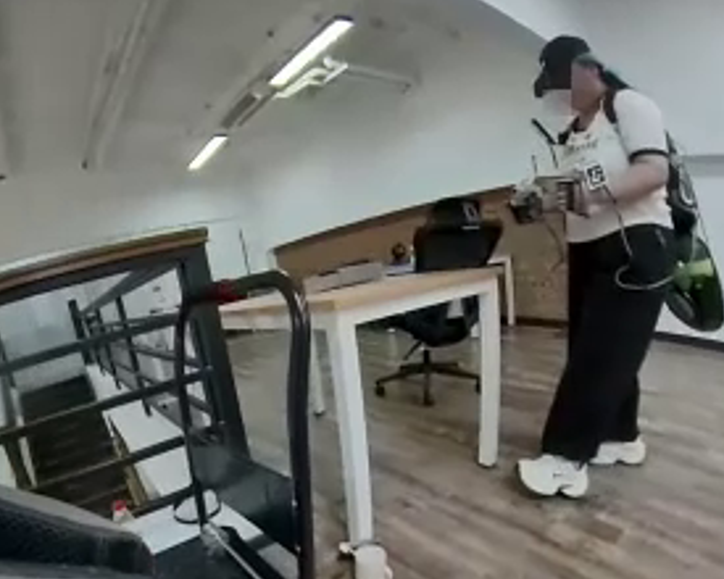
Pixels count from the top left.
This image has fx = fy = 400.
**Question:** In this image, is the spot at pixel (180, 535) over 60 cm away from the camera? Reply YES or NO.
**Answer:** YES

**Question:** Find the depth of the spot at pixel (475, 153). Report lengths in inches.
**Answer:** Roughly 178.1 in

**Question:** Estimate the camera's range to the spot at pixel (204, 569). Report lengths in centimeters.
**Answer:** Roughly 74.8 cm

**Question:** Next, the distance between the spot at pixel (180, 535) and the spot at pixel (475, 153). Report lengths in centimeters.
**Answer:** Roughly 449.4 cm

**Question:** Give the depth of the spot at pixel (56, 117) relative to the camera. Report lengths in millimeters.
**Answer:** Roughly 4213 mm

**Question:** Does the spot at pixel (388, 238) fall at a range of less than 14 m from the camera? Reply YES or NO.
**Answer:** YES

